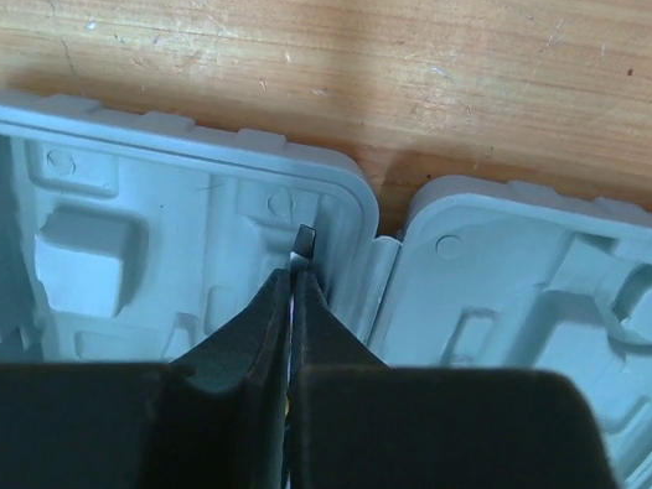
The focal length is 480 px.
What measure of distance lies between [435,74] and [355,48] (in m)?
0.023

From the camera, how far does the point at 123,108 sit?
0.448 feet

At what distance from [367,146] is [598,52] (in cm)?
6.5

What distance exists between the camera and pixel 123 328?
18.6 cm

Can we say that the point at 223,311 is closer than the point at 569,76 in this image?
No

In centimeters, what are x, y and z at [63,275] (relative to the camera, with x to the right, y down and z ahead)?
(-8.5, 1.0, 15.5)

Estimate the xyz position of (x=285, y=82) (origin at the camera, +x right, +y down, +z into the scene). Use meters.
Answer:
(-0.011, -0.045, 0.131)

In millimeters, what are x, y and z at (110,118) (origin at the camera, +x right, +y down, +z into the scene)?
(-59, -34, 128)

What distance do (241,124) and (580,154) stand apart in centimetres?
9.9

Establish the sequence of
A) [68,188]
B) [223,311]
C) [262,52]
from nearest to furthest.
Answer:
[262,52]
[68,188]
[223,311]

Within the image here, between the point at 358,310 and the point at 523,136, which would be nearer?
the point at 523,136

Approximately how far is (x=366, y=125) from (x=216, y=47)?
0.047 m

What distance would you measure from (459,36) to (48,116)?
0.109 meters

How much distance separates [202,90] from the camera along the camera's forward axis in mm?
133

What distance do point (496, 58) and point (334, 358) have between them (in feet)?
0.301

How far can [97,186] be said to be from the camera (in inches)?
5.96

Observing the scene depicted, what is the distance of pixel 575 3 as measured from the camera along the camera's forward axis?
118 mm

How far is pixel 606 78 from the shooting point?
0.420 feet

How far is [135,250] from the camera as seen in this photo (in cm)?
16.1

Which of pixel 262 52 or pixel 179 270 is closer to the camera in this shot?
pixel 262 52

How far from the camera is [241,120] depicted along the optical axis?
5.42 inches

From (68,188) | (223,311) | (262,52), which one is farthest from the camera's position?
(223,311)

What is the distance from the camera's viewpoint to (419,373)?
34mm
